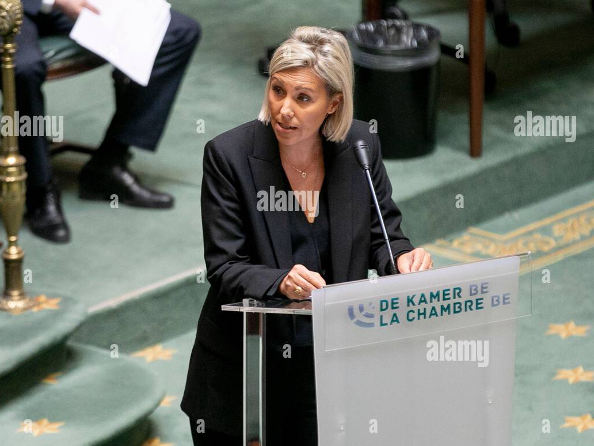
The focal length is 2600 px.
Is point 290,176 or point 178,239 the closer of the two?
point 290,176

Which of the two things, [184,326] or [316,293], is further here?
[184,326]

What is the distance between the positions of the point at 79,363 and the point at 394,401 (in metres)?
3.47

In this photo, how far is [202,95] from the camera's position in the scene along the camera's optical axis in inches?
475

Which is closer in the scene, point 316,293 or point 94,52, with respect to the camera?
point 316,293

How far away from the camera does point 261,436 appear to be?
16.1 ft

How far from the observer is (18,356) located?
764 centimetres

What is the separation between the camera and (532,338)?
9.25 meters

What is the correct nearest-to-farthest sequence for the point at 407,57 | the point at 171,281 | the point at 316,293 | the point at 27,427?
the point at 316,293 → the point at 27,427 → the point at 171,281 → the point at 407,57

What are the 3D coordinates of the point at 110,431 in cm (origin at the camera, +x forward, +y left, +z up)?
(754, 54, -60)

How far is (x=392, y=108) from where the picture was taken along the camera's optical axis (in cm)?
1088

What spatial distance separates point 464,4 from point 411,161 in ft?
11.7

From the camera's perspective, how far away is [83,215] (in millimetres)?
9802

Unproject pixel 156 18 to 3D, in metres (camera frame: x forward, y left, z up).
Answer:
(9.49, 0.51, 0.74)

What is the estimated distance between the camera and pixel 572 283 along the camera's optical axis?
32.9 feet

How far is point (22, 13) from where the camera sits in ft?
25.7

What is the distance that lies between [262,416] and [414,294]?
39 cm

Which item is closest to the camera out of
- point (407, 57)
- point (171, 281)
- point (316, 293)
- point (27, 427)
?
point (316, 293)

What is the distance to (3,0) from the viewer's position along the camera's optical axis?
25.1 ft

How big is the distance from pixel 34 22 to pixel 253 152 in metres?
4.57

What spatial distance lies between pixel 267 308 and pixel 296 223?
58 centimetres

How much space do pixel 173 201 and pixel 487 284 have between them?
513 centimetres

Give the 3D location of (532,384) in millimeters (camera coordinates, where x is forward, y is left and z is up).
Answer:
(8658, -782, -537)
